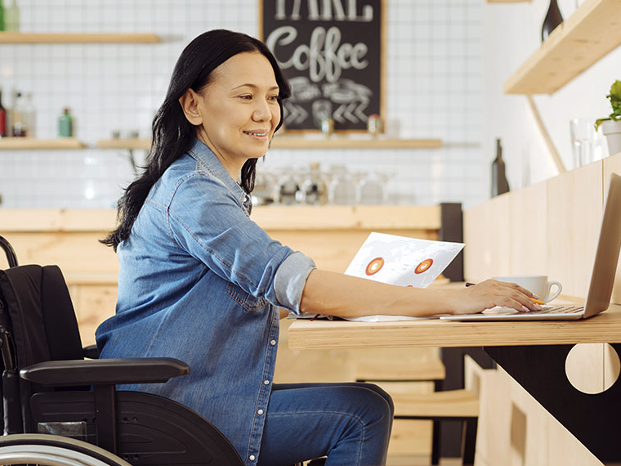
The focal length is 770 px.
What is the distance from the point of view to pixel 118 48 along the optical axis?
437 cm

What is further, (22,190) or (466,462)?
(22,190)

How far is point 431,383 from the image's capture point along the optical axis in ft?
9.68

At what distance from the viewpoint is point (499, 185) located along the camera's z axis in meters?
3.01

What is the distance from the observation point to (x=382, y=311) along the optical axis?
1177 mm

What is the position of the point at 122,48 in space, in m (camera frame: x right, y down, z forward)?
(-1.06, -1.04, 4.37)

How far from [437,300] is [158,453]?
1.55ft

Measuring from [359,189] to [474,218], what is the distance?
1.36 meters

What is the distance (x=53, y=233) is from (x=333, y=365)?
121cm

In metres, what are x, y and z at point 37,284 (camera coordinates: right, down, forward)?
(-0.47, 0.09, 1.34)

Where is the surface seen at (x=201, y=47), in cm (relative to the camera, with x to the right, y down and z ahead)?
(-19, -32, 135)

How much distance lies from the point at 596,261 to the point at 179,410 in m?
0.64

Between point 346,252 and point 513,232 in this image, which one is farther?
point 346,252

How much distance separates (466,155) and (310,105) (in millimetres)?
928

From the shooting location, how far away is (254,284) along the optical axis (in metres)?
1.16

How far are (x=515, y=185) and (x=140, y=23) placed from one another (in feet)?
7.62

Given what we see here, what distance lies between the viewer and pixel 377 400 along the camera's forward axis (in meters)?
1.25

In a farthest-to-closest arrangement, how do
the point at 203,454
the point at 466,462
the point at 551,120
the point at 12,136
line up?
the point at 12,136
the point at 551,120
the point at 466,462
the point at 203,454

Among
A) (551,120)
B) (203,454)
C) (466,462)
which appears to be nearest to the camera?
(203,454)

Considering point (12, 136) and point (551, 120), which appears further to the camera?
point (12, 136)

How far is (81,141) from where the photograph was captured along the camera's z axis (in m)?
4.37

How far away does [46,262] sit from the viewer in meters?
3.01

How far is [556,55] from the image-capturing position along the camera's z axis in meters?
2.14
